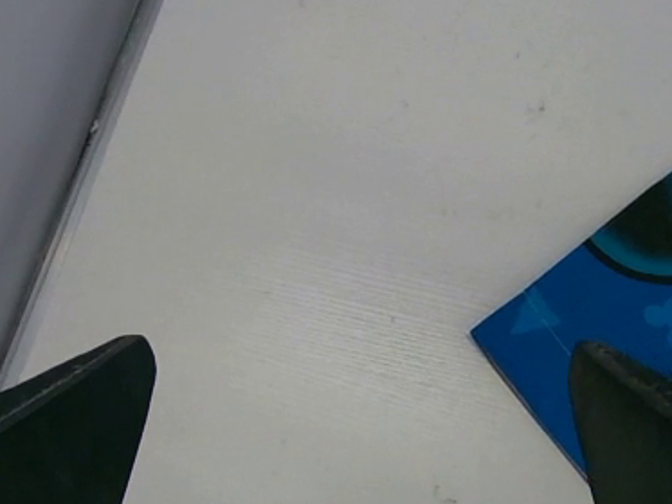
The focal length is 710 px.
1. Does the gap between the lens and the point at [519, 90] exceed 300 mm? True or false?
True
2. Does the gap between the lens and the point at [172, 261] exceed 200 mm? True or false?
True
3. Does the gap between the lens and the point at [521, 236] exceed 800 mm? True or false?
False
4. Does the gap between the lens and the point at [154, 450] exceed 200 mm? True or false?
True
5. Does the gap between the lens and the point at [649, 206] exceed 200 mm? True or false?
True
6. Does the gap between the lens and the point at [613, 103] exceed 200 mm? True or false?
True
